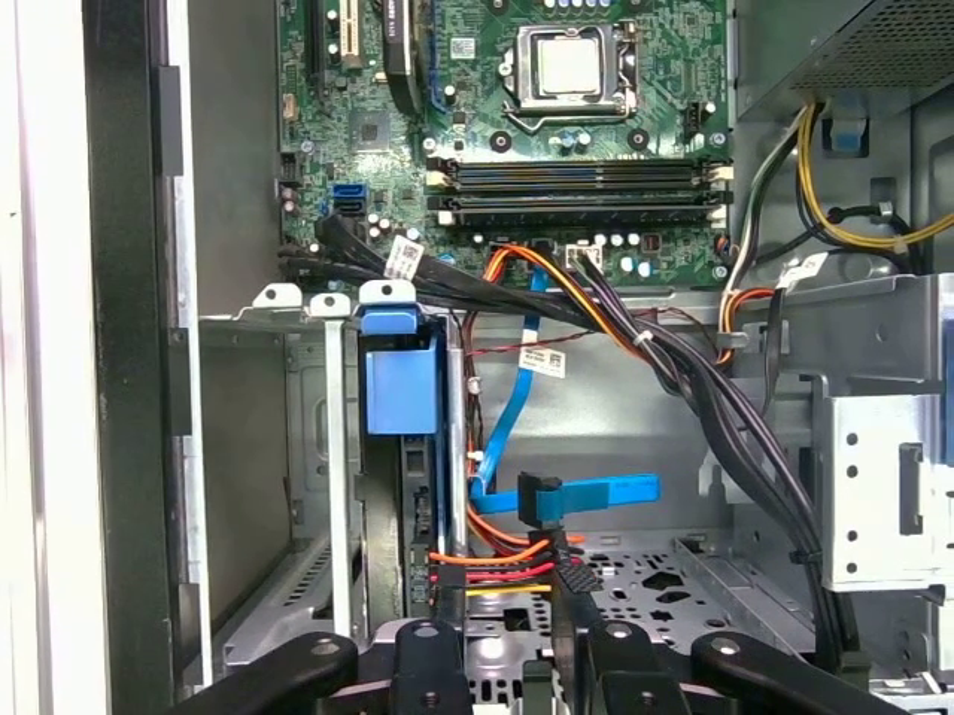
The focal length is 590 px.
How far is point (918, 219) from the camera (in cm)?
32.8
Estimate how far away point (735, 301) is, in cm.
30.8
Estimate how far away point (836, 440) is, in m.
0.18
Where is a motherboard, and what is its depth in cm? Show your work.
Pixel: (468, 127)
Endpoints: (280, 143), (728, 143)
Apparent size = 728 − 280 = 448 px
Physical size ≈ 24.7 cm
Depth = focal length × physical size ÷ apparent size = 590 × 24.7 ÷ 448 = 32.5 cm
